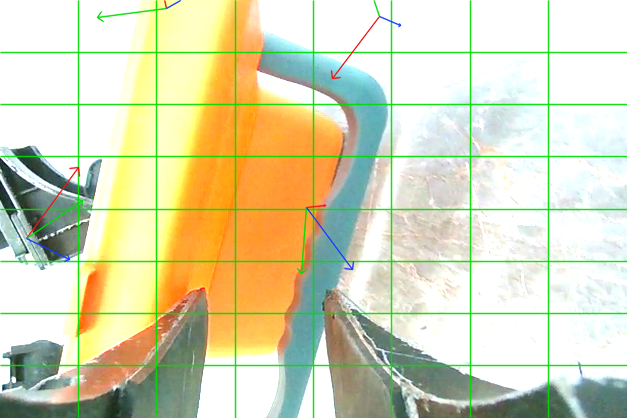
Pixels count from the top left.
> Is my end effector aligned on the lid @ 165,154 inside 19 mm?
nope
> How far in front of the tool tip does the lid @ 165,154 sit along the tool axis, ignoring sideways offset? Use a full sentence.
Measured along the approach axis, the fingertips are short of the lid @ 165,154 by 42 mm.
